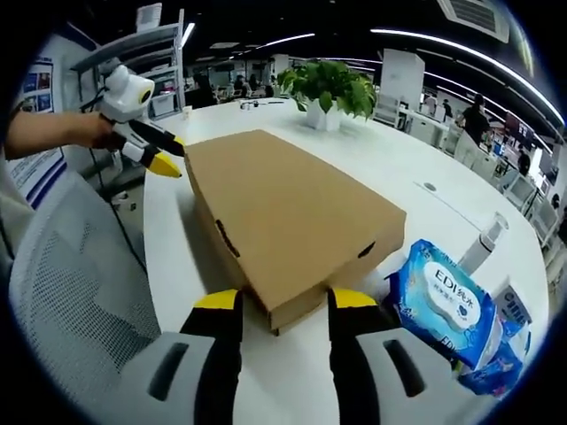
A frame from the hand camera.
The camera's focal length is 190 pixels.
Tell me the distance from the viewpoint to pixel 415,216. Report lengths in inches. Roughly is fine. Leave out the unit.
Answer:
11
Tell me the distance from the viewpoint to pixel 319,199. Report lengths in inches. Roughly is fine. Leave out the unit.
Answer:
6
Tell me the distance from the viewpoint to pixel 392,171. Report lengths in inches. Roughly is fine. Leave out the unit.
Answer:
17
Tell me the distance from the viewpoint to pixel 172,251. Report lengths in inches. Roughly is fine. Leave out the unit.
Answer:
9
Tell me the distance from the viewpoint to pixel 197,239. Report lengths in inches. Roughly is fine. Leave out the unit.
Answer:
10
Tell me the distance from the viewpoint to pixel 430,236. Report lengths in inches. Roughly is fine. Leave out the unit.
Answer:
10
